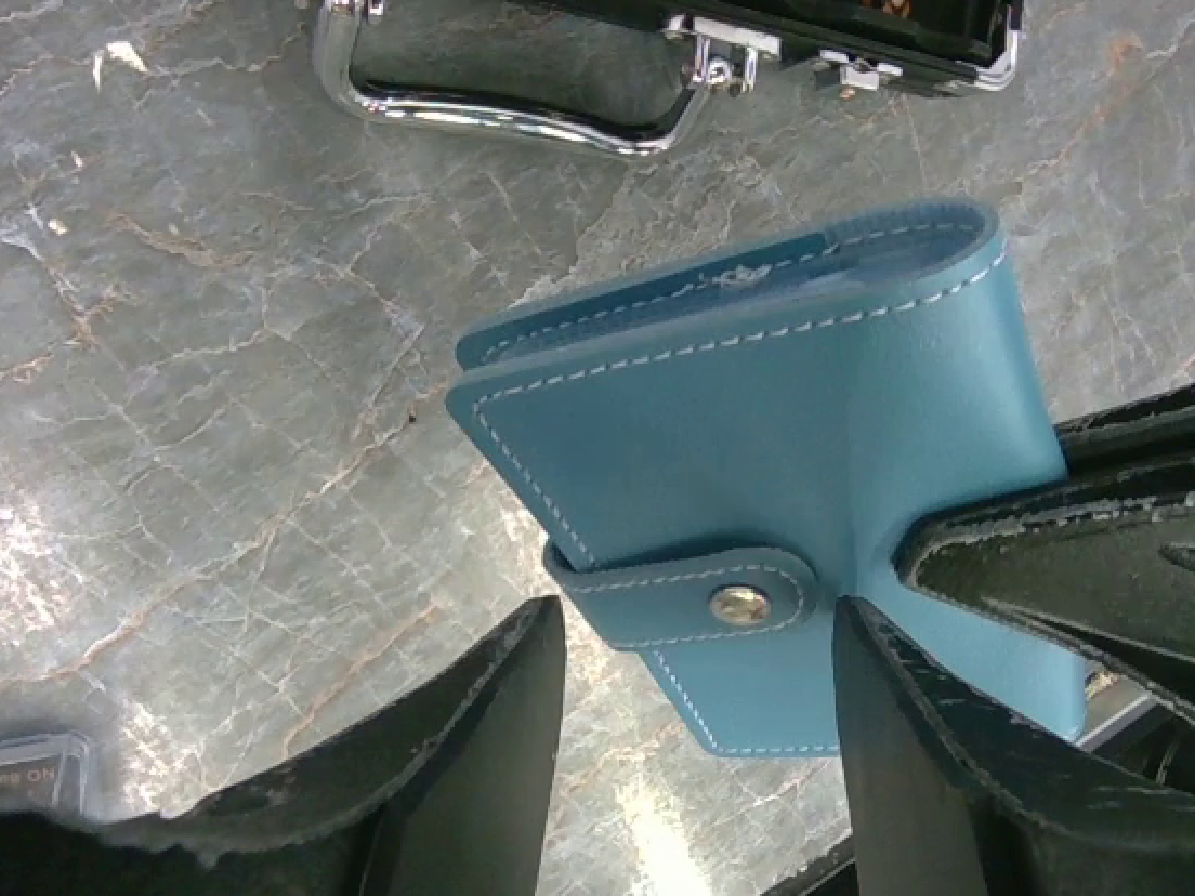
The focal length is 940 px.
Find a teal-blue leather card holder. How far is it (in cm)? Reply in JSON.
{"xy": [730, 410], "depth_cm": 12.4}
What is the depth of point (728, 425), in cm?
12.6
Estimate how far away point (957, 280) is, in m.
0.105
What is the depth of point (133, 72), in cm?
21.3
